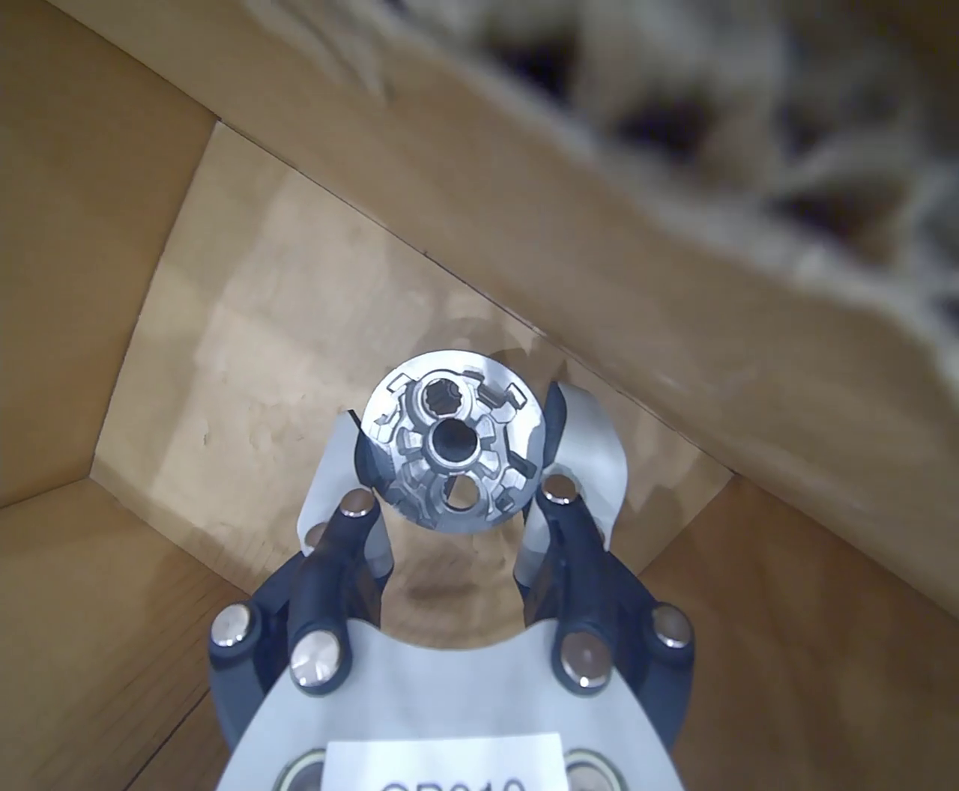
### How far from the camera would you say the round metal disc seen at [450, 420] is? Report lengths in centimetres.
10.9

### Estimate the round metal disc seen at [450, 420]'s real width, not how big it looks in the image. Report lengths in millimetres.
52

